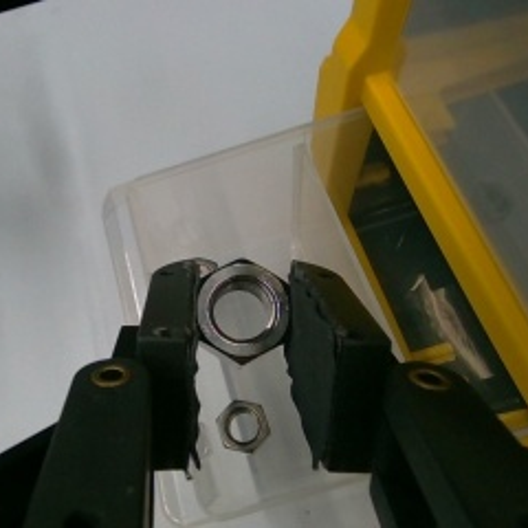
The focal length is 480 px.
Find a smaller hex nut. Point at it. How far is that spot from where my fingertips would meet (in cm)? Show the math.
Where the fingertips would meet: at (232, 291), depth ~ 11.2 cm
Smaller hex nut: at (238, 408), depth ~ 20.3 cm
Ahead = object depth - fingertip depth = 20.3 - 11.2 = 9.1 cm
Right of the fingertips ~ 1.0 cm
Down from the fingertips ~ 5.5 cm
Total distance = sqrt(ahead**2 + right**2 + down**2) = sqrt(9.1**2 + 1.0**2 + 5.5**2) = 10.7 cm
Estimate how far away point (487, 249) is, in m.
0.133
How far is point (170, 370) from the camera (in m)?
0.073
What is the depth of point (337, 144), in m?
0.190
